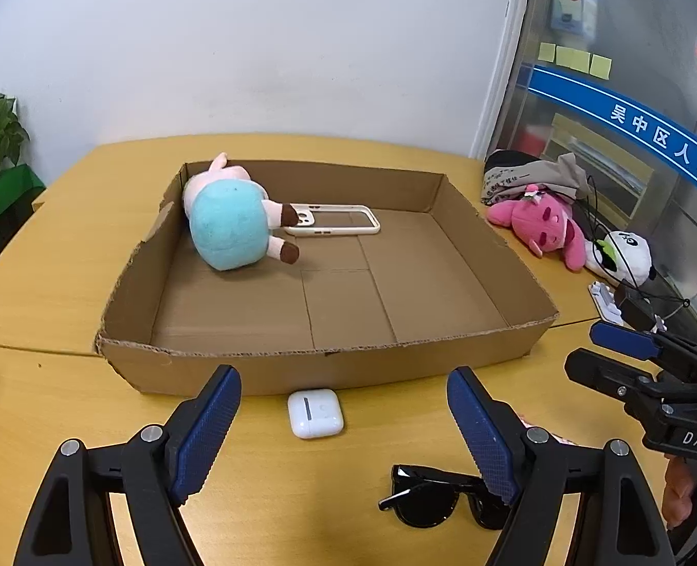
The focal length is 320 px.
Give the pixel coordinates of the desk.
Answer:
(66, 248)

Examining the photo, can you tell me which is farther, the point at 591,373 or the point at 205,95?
the point at 205,95

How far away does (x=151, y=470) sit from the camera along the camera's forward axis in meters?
0.055

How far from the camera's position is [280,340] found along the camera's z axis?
30.2cm

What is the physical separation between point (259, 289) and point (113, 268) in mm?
208

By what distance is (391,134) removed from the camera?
0.946 metres

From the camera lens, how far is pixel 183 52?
61.2cm

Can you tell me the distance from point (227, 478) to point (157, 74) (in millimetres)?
969

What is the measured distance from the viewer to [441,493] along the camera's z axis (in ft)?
0.656

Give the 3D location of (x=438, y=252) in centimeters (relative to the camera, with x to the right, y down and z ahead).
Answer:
(13.9, -4.8, 47.7)

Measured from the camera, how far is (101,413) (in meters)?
0.201

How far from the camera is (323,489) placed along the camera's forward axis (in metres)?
0.206

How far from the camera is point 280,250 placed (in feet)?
1.123

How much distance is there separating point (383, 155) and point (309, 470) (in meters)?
0.812

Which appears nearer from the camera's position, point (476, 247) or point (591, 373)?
point (591, 373)

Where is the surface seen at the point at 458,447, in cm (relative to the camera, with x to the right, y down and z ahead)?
(10.1, 15.0, 24.8)

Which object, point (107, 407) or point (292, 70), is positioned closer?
point (107, 407)

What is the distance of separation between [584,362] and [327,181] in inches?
17.43

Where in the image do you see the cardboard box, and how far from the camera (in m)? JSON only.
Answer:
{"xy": [328, 366], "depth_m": 0.227}
